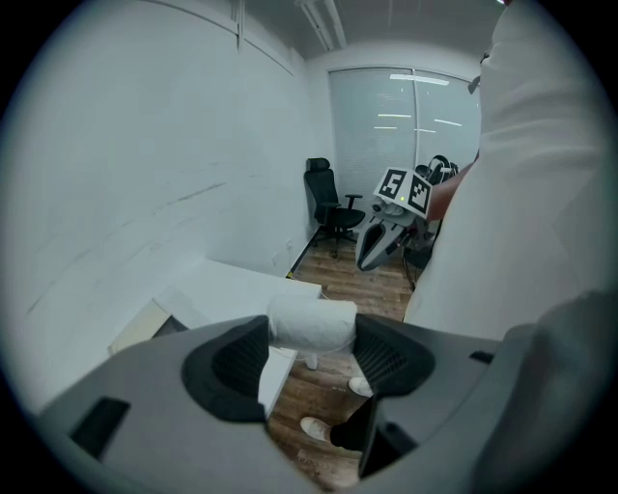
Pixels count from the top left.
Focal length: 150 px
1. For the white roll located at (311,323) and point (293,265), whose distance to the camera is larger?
Point (293,265).
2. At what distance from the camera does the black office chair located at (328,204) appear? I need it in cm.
Approximately 147.2 centimeters.
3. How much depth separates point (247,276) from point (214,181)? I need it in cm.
Approximately 11.8 centimeters.
